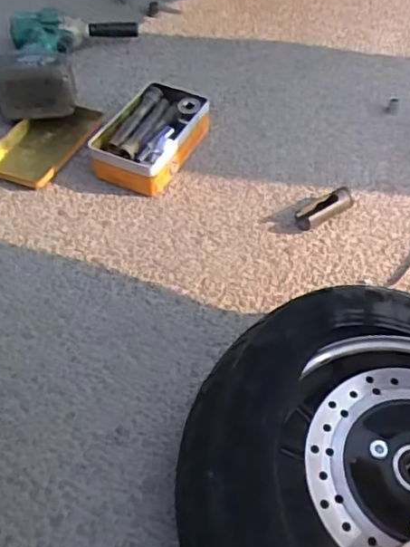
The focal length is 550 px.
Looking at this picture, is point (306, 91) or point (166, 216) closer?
point (166, 216)

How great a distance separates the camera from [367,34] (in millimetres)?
994

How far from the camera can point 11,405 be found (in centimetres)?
55.5

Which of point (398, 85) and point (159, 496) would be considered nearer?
point (159, 496)

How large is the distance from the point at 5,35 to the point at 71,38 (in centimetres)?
14.9

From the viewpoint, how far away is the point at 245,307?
2.069 ft

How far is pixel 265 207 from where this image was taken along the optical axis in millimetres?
728

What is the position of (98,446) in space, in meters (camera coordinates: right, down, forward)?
(-0.101, 0.165, 0.527)

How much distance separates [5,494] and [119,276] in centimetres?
26.1

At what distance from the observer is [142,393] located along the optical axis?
561mm

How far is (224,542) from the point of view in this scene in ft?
1.288

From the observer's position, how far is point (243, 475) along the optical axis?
1.388 ft

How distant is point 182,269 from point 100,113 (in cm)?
31.2

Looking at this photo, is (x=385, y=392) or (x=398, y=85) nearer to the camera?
(x=385, y=392)

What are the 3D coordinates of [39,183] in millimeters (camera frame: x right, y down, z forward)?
(-217, -118, 743)

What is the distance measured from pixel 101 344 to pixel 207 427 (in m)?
0.198

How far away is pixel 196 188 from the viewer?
2.455ft

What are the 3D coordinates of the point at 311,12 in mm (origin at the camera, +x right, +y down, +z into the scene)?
(198, -482, 1038)

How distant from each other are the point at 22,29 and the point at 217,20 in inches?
13.15

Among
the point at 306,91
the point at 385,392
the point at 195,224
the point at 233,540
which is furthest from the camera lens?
the point at 306,91

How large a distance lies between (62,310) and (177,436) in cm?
19.9

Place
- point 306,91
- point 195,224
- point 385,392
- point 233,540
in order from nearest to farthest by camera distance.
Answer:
1. point 233,540
2. point 385,392
3. point 195,224
4. point 306,91

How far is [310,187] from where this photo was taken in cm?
75.7
